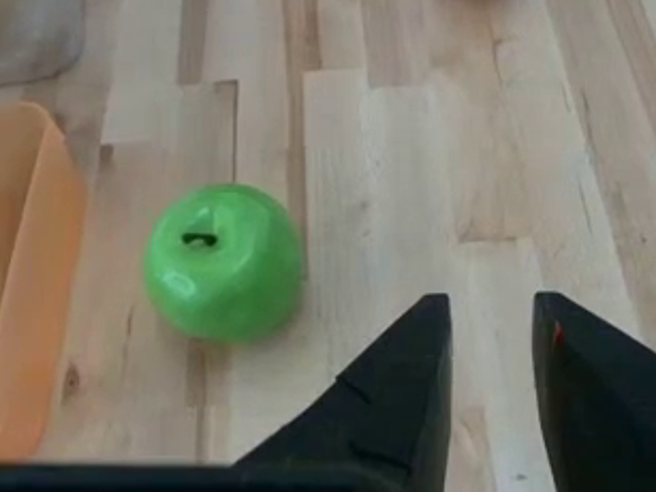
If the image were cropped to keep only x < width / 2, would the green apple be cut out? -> no
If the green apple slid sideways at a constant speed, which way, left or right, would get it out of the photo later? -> right
